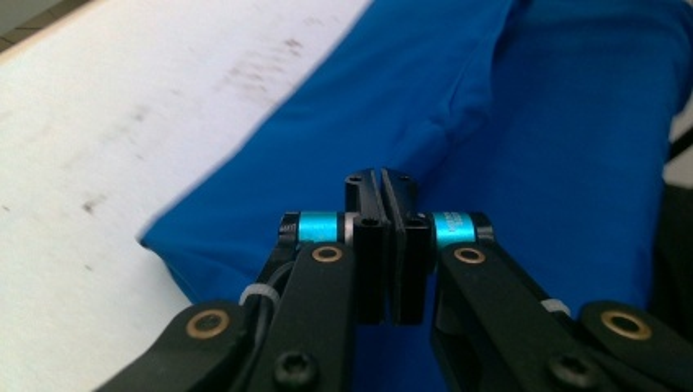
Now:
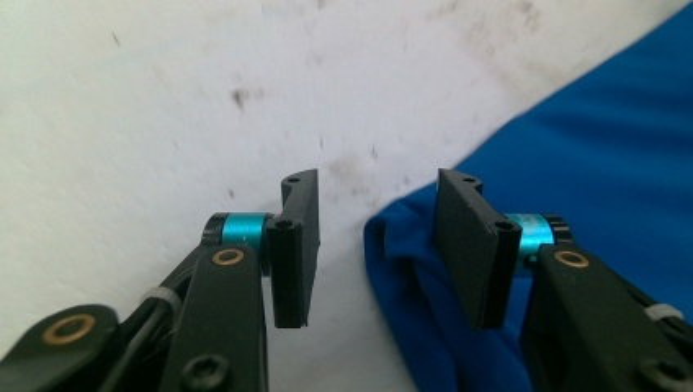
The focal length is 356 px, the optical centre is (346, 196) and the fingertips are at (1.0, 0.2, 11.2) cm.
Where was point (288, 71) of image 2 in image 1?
[120, 174]
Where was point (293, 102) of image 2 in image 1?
[125, 192]
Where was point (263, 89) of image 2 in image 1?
[105, 194]
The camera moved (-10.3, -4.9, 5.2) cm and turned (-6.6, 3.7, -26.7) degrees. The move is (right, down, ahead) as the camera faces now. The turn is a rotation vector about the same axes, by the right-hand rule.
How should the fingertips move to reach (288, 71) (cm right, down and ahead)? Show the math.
Same point in image 1: (120, 174)
Lens distortion: small
With the camera's turn undone = (120, 174) rotated by (6.6, -3.7, 26.7) degrees = (126, 19)
Shift in x = 126 - 288 = -162 px
Pixels from centre = 126 - 346 = -220 px
Depth = (focal length × move right - pixels from centre × move ahead) / shift = (356 × (-10.3) - (-220) × 5.2) / (-162) = (-3666.8 - (-1144)) / (-162) = -2522.8 / (-162) = 15.6 cm
Right of the camera = (x - centre x) × depth / focal length = (288 - 346) × 15.6 / 356 = -2.5 cm
Down from the camera = (y - centre y) × depth / focal length = (71 - 196) × 15.6 / 356 = -5.5 cm
Offset = (right, down, depth) - fingertips = (-2.5, -5.5, 15.6) - (1.0, 0.2, 11.2) = (-3.5, -5.7, 4.4) cm
Is that point where the fingertips would close? no
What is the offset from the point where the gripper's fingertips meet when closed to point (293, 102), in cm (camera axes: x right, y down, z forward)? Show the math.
Same point in image 1: (125, 192)
Lens distortion: small
With the camera's turn undone = (125, 192) rotated by (6.6, -3.7, 26.7) degrees = (124, 39)
Shift in x = 124 - 293 = -169 px
Pixels from centre = 124 - 346 = -222 px
Depth = (focal length × move right - pixels from centre × move ahead) / shift = (356 × (-10.3) - (-222) × 5.2) / (-169) = (-3666.8 - (-1154.4)) / (-169) = -2512.4 / (-169) = 14.9 cm
Right of the camera = (x - centre x) × depth / focal length = (293 - 346) × 14.9 / 356 = -2.2 cm
Down from the camera = (y - centre y) × depth / focal length = (102 - 196) × 14.9 / 356 = -3.9 cm
Offset = (right, down, depth) - fingertips = (-2.2, -3.9, 14.9) - (1.0, 0.2, 11.2) = (-3.2, -4.1, 3.7) cm
Is that point where the fingertips would close? no
